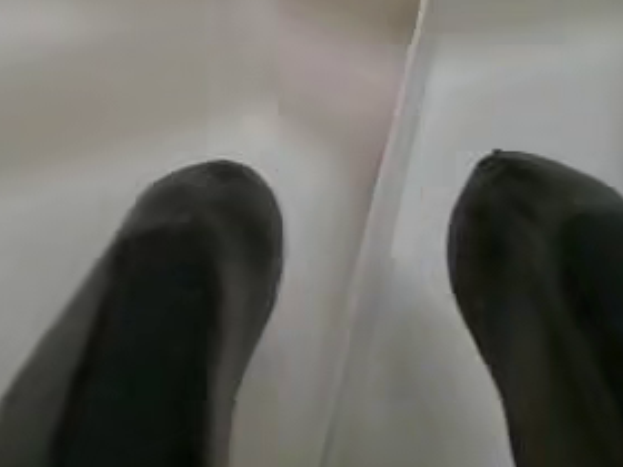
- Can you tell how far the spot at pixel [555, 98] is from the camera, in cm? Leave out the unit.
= 16.2
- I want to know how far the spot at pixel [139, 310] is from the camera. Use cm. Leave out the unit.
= 6.7
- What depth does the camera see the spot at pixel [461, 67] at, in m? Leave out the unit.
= 0.166
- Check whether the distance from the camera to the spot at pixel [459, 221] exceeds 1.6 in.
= Yes.
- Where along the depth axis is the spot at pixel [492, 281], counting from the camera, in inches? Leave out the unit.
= 3.4
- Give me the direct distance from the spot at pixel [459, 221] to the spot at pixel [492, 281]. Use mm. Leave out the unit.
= 14
